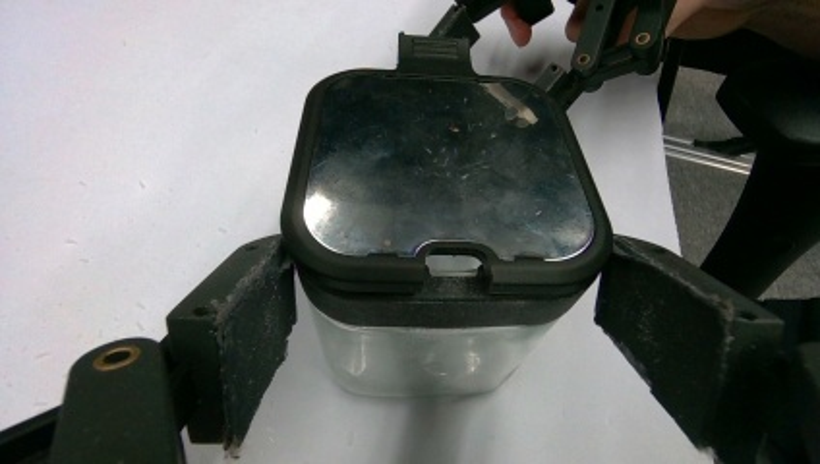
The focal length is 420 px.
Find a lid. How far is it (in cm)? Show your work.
Position in the image: (439, 169)
Edge pixels: (293, 168), (587, 172)
Span in pixels = sqrt((587 - 293)**2 + (172 - 168)**2) = 294 px
True span ~ 6.3 cm
Distance = focal length * true span / span in pixels = 420 * 6.3 / 294 = 9.0 cm
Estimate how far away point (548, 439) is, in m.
0.15
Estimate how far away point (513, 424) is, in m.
0.15
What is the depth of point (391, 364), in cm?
12.4
